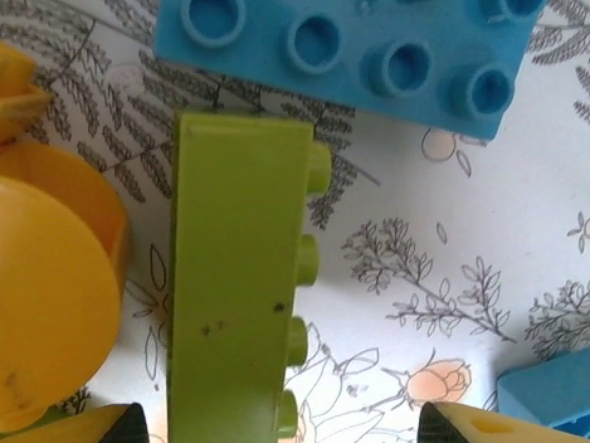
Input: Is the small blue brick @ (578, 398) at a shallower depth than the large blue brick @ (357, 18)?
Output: No
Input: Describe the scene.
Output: A green toy brick lies on its side in the middle of a white surface printed with leaves and flowers. A blue studded brick is above it, a rounded yellow-orange piece is on the left, and part of another blue piece shows at the lower right. The tips of a gripper are visible along the bottom edge.
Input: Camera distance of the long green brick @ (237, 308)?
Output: 0.080 metres
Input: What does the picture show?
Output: It shows a close view of colourful toy building bricks on a surface with a plant pattern, with gripper tips at the bottom.
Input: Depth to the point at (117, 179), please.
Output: 0.097 metres
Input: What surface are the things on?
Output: A white surface with a botanical print
